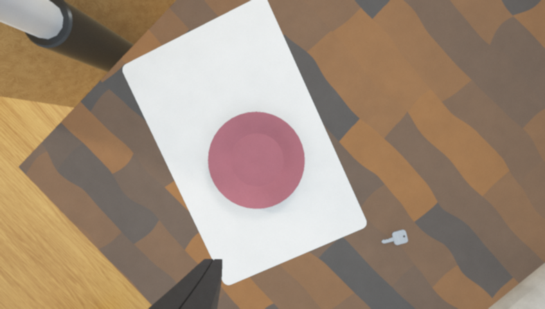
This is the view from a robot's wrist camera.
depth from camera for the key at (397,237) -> 42.8 centimeters
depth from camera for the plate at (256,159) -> 43.0 centimeters
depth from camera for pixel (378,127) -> 42.2 centimeters
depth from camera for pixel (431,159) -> 42.1 centimeters
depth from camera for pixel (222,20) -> 42.2 centimeters
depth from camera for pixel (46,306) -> 114.0 centimeters
